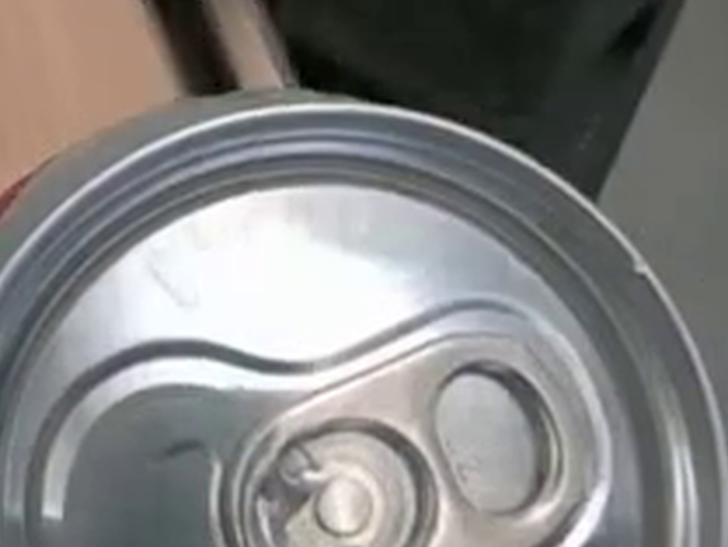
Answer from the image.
the aluminium beverage can at (x=301, y=503) camera distance:
79mm.
depth to the surface at (x=541, y=496):
83mm.
closer one (the surface at (x=151, y=168), the surface at (x=478, y=116)):
The surface at (x=151, y=168).
the surface at (x=137, y=71) depth estimate:
363mm.
